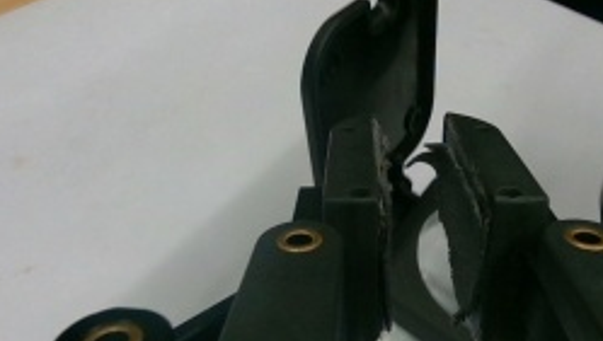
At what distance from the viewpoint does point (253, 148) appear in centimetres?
32.4

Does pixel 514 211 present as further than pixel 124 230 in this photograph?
No

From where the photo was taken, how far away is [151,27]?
39.3 cm

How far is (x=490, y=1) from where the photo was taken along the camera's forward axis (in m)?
0.458

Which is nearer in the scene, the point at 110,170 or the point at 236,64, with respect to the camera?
the point at 110,170

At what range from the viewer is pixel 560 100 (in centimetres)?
37.1

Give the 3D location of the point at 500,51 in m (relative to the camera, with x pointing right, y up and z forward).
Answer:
(0.161, 0.096, 0.407)

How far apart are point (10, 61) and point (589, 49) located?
43.3 centimetres

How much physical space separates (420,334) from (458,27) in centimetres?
32.4

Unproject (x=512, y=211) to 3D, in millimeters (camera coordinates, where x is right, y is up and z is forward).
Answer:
(32, -6, 75)

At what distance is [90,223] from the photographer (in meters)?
0.281

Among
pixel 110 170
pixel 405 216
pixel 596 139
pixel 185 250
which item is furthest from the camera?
pixel 596 139

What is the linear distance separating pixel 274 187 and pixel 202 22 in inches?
6.46

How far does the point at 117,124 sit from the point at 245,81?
0.283ft

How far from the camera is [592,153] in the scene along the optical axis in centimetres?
33.6

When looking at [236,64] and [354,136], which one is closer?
[354,136]

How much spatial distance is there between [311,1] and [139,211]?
0.239m

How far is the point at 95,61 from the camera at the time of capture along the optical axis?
1.190 ft

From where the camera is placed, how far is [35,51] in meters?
0.365

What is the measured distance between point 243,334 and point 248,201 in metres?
0.240

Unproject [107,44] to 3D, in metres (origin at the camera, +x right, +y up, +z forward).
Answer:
(-0.130, 0.086, 0.375)

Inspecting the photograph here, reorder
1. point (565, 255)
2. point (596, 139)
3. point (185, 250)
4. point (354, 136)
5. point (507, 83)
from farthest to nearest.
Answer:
1. point (507, 83)
2. point (596, 139)
3. point (185, 250)
4. point (354, 136)
5. point (565, 255)

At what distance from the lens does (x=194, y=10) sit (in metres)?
0.412
